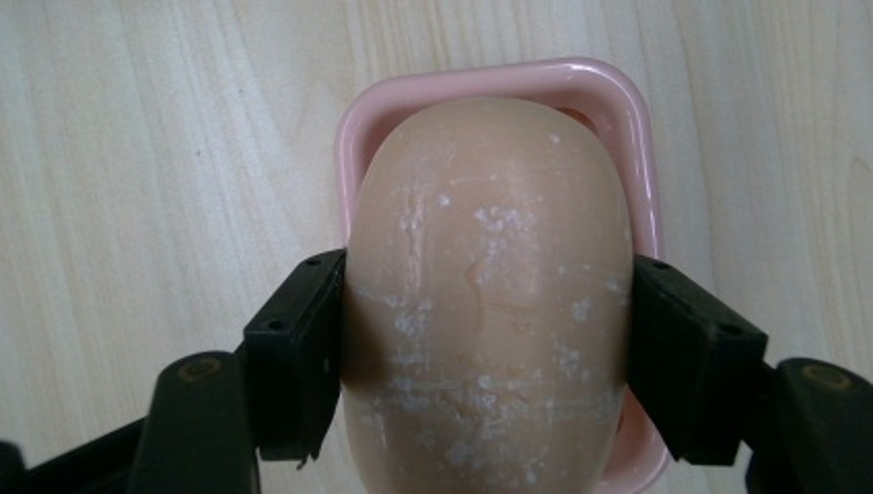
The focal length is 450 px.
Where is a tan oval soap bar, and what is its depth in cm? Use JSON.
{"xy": [489, 264], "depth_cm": 6.8}
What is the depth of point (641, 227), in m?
0.120
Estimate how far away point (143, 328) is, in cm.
15.7
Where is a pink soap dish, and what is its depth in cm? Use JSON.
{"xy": [579, 85], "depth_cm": 11.8}
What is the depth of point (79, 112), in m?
0.153
